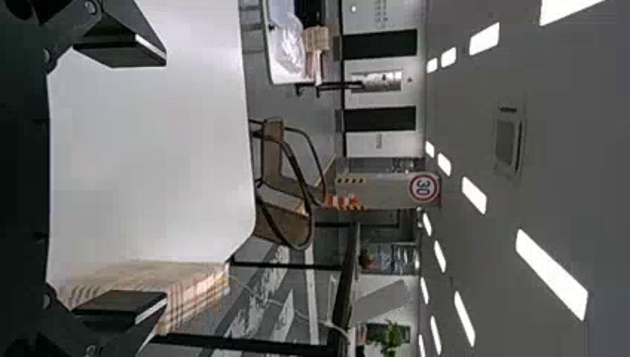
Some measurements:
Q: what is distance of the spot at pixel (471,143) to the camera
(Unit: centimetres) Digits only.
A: 544.3
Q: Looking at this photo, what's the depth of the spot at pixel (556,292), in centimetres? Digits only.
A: 292.1
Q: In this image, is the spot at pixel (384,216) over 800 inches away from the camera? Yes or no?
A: No
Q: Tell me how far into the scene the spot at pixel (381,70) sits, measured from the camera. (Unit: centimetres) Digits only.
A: 994.5
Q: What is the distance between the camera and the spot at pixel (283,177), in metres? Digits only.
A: 2.078
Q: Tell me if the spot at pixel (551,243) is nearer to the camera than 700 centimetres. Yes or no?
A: Yes
